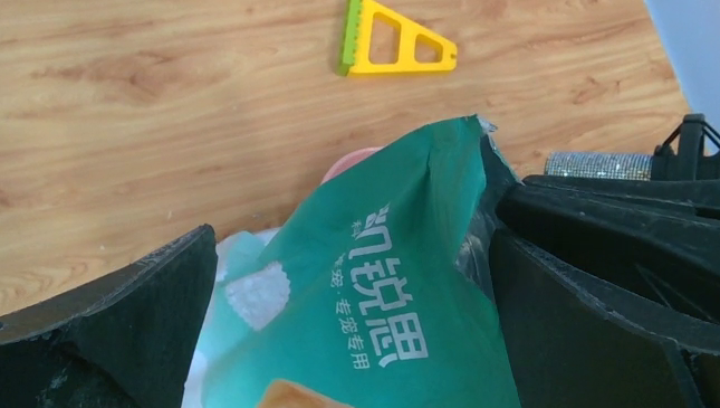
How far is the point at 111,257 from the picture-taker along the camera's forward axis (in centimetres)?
43.7

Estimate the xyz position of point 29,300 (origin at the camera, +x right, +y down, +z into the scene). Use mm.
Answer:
(-286, 83, 415)

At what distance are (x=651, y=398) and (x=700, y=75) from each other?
0.785 m

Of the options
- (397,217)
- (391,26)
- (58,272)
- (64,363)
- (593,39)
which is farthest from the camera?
(593,39)

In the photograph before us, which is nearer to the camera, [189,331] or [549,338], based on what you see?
[549,338]

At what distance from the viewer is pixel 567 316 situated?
0.322 feet

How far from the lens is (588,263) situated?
4.75 inches

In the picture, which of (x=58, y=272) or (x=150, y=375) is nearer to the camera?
(x=150, y=375)

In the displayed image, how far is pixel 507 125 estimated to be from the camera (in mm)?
572

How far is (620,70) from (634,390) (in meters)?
0.669

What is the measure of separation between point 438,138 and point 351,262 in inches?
2.12

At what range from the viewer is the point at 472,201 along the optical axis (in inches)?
5.29

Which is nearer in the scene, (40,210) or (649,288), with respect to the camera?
(649,288)

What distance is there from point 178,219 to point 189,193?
27mm

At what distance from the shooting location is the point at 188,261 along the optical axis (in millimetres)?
124

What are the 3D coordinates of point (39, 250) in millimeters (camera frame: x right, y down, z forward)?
(-284, 41, 423)

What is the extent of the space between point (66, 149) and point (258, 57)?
0.676 ft

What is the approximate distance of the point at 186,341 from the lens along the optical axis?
125 mm

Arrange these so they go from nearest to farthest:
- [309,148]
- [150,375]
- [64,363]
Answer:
[64,363] → [150,375] → [309,148]

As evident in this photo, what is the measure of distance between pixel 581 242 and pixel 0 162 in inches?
19.28

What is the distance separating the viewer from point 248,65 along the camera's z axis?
502mm

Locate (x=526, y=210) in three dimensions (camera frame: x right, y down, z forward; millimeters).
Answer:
(44, 2, 129)

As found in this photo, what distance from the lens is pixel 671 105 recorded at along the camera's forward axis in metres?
0.646
